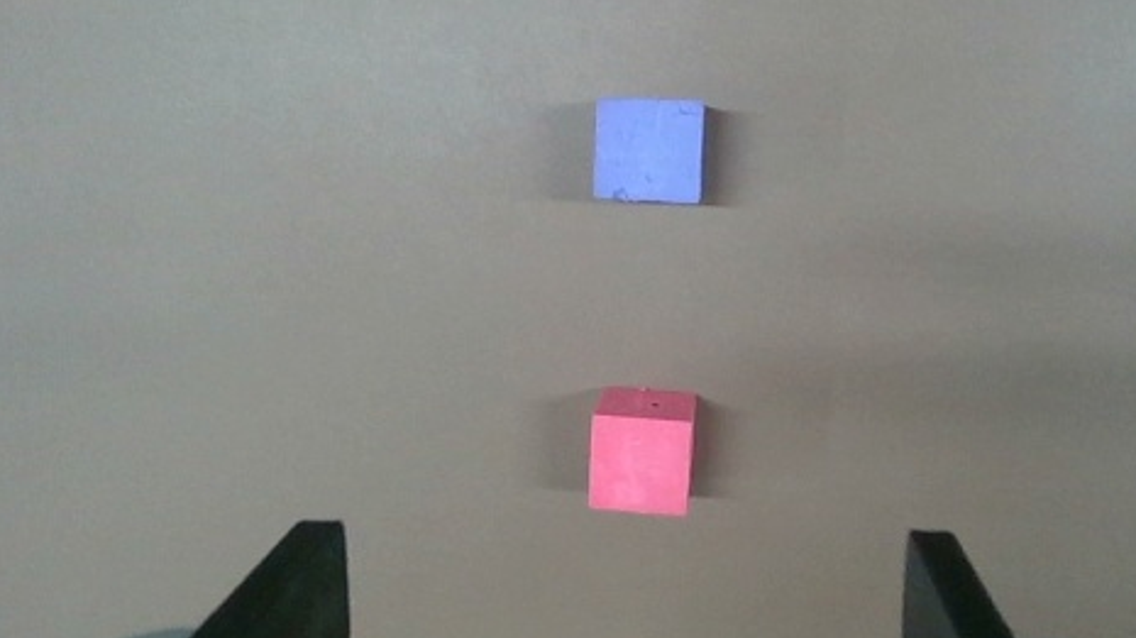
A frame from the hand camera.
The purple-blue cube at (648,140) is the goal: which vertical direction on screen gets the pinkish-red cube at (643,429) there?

up

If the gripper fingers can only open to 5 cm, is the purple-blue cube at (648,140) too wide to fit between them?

yes

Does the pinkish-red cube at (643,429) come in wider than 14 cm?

no

